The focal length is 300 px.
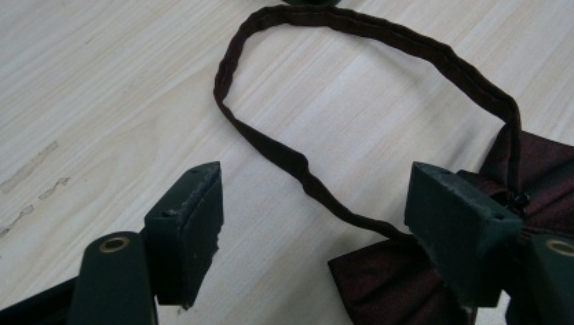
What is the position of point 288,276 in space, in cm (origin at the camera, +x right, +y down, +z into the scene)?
(0.1, 5.2, 13.5)

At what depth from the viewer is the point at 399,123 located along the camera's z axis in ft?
0.51

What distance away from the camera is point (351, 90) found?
167mm

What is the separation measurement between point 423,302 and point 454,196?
2.60 inches

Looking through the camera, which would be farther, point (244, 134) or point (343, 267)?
point (244, 134)

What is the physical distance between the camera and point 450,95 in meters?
0.16

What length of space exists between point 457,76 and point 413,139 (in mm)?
36

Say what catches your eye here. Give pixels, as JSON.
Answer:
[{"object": "dark bow tie", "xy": [383, 274]}]

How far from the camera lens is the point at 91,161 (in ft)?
0.56

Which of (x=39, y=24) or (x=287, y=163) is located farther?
(x=39, y=24)

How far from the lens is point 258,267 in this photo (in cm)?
13.8

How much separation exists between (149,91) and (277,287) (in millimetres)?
137

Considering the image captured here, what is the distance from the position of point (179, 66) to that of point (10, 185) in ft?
0.38

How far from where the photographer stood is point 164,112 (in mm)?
176

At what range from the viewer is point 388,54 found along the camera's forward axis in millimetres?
173

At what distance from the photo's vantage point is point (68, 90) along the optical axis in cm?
19.2

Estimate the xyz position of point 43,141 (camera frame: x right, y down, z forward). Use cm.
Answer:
(-14.6, -1.3, 17.9)

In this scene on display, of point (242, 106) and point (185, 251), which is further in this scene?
point (242, 106)
